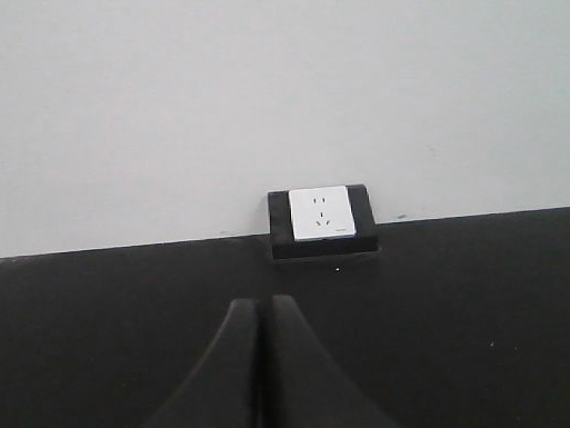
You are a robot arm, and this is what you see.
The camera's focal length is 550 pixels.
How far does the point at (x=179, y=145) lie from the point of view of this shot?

77.4 centimetres

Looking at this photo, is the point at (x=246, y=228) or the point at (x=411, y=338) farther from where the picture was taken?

the point at (x=246, y=228)

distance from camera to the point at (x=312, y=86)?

75.7 centimetres

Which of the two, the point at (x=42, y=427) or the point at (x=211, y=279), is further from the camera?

the point at (x=211, y=279)

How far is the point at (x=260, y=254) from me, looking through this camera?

77.7 centimetres

